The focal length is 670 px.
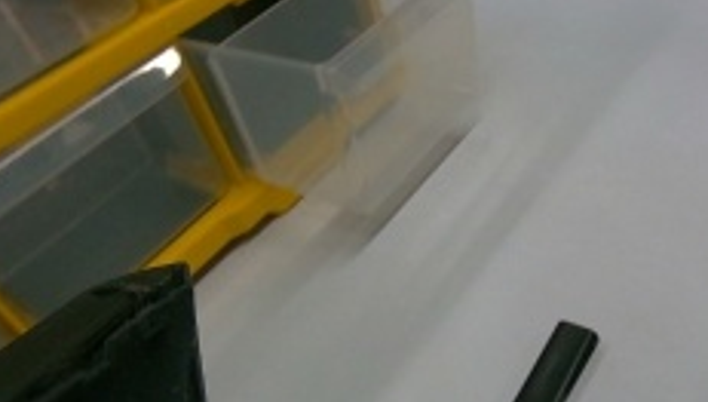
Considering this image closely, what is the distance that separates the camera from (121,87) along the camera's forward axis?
29.8 centimetres

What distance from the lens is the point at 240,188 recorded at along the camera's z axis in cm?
36.3

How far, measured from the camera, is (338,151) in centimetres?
30.1

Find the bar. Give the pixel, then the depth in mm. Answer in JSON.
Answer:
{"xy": [547, 391], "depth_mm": 239}

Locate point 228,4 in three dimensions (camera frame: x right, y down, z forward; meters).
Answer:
(-0.057, -0.091, 0.336)

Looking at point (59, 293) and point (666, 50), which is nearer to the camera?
point (59, 293)

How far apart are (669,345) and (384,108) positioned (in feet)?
0.526

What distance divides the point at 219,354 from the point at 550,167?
192 mm

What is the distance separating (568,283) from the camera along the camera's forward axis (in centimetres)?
28.6

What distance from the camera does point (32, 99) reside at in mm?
275

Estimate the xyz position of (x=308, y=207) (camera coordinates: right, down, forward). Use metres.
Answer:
(-0.024, 0.004, 0.378)

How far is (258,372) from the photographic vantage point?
29.6cm

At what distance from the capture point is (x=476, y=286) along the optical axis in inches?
11.79

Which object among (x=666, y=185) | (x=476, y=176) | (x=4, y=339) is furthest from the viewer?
(x=476, y=176)

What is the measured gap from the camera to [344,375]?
0.282 metres

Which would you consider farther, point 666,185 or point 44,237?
point 666,185

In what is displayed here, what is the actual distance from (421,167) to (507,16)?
0.177 m

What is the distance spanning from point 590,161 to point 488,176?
55 mm
